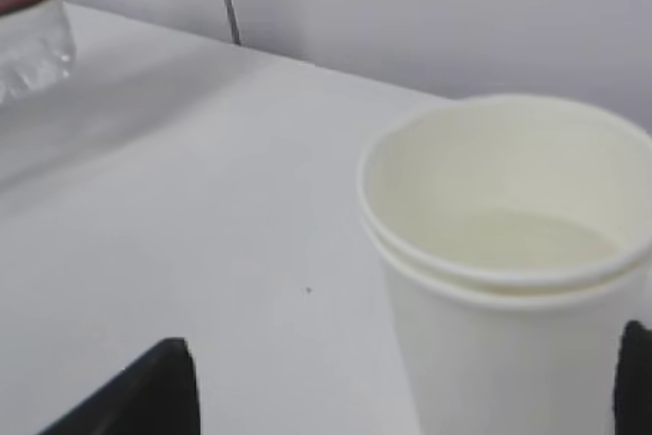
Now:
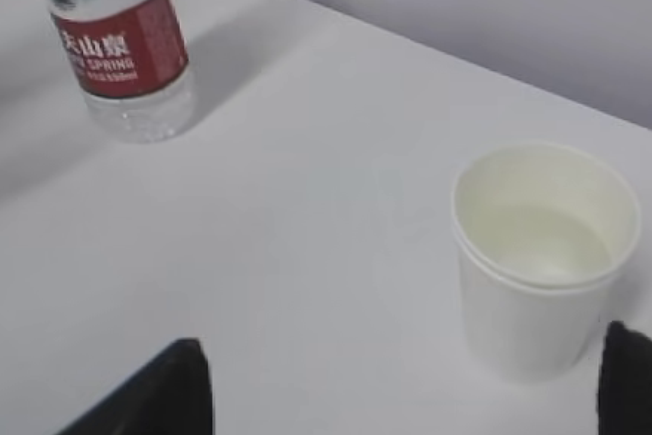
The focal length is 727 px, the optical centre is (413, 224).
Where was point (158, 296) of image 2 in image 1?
out of view
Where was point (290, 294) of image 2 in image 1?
hidden
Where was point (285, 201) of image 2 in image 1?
[188, 255]
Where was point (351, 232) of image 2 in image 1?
[270, 289]
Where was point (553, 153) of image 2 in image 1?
[528, 115]
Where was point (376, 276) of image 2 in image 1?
[296, 344]
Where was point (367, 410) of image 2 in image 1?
out of view
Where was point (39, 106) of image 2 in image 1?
out of view
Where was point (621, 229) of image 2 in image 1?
[644, 215]
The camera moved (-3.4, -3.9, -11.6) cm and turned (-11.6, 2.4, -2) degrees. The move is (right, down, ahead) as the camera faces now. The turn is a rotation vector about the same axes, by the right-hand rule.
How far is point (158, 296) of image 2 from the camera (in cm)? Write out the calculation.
Match in image 1: out of view, so can't triangulate
Depth ≈ 36.8 cm
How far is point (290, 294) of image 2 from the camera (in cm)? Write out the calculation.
Match in image 1: hidden, so can't triangulate
Depth ≈ 36.7 cm
